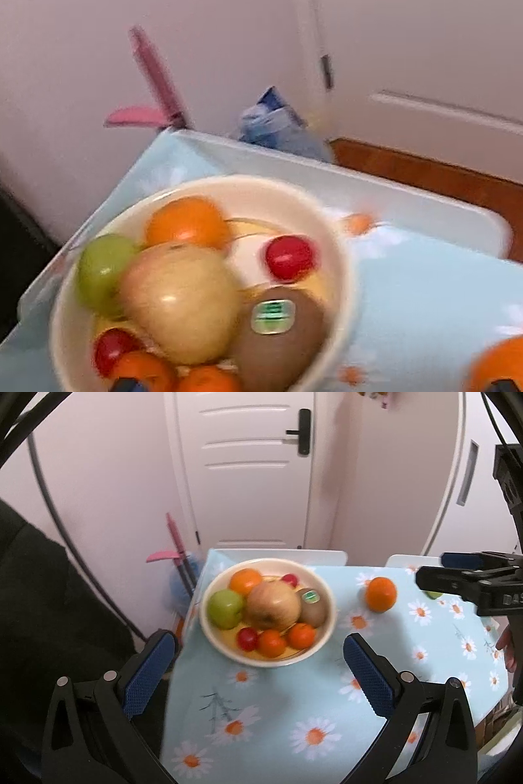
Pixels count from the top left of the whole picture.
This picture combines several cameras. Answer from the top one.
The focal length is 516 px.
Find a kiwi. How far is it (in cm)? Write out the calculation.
Pixel: (281, 340)
Edges: (240, 328), (315, 359)
Size in pixels = √((315 - 240)² + (359 - 328)²) = 81 px
Physical size ≈ 4.4 cm
Depth = focal length · physical size / size in pixels = 516 · 4.4 / 81 = 28.0 cm
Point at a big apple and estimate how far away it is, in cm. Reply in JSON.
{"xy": [180, 300], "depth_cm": 25.8}
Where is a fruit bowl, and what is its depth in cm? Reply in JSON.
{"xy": [344, 306], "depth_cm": 28.4}
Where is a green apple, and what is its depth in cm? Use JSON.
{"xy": [108, 266], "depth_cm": 30.6}
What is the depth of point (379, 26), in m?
1.194
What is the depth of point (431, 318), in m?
0.308
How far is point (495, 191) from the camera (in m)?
1.360
